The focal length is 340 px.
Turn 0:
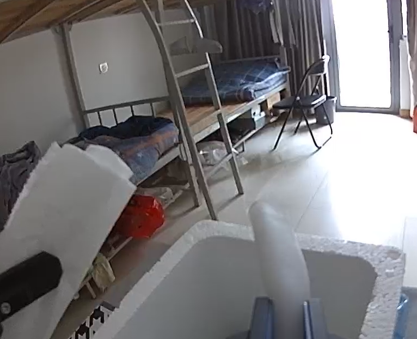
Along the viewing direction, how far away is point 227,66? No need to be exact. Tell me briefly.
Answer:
The camera is 12 ft from point 227,66.
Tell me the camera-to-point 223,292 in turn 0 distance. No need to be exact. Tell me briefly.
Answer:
I'd say 1 ft.
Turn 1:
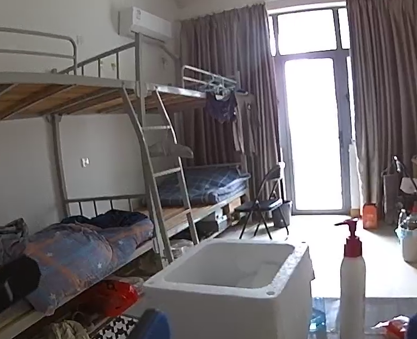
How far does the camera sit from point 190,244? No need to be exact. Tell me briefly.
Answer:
It's 9 ft away.
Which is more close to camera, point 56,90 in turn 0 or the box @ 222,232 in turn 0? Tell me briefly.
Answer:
the box @ 222,232 in turn 0
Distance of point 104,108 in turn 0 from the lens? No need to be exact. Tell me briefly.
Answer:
Point 104,108 in turn 0 sits about 8 ft away.
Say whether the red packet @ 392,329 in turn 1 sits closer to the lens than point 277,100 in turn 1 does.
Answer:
yes
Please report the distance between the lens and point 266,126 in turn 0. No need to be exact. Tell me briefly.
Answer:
Looks like 11 ft.
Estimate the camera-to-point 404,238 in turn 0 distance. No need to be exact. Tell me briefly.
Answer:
It's 5 ft away.
